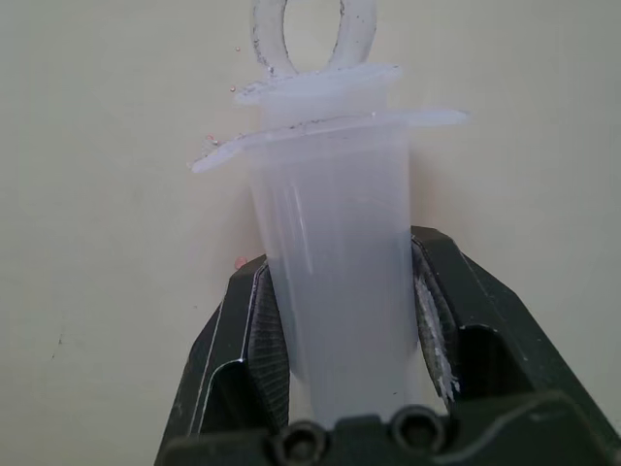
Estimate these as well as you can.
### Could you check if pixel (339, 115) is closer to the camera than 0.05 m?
no

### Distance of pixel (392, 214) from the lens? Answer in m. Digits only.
0.078

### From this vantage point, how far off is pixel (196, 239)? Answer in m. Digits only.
0.112

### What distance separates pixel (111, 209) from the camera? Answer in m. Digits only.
0.112

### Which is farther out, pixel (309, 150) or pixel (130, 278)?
pixel (130, 278)

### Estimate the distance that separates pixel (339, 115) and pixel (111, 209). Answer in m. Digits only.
0.076

